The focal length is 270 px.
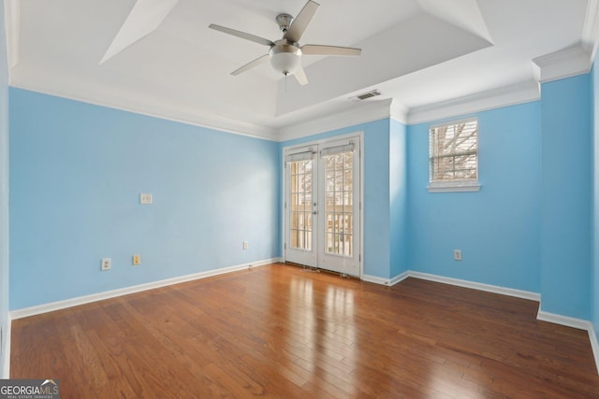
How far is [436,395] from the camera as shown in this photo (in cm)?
165

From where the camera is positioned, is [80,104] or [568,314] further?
[80,104]

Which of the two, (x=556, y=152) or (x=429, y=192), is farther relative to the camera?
(x=429, y=192)

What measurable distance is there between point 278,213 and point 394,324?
3.13 meters

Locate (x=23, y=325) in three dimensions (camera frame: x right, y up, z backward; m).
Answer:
(-2.55, -1.17, -2.50)

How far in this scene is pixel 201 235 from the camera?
13.5 ft

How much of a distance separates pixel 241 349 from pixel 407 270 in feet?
9.65

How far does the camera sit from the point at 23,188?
2711 mm

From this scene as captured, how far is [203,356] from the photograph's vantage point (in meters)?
2.06

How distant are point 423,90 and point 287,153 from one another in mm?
2512

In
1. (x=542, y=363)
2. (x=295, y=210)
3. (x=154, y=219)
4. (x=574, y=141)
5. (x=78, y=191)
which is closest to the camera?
(x=542, y=363)

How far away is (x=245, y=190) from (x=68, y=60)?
2.72m

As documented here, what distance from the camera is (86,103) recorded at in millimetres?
3092

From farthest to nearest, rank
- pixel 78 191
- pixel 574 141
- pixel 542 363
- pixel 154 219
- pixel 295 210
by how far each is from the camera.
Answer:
pixel 295 210 → pixel 154 219 → pixel 78 191 → pixel 574 141 → pixel 542 363

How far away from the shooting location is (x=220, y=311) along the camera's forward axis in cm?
289

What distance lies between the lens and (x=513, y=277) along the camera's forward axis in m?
3.31

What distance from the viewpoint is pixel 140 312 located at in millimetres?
2840

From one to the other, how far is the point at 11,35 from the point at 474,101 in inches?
192

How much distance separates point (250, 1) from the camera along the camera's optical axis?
2477 mm

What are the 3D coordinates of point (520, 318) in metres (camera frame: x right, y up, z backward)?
(2.22, -1.19, -2.71)

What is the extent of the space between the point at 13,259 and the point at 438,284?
493cm

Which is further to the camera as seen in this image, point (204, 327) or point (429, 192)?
point (429, 192)

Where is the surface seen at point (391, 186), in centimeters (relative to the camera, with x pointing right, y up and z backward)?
(130, 18, -381)
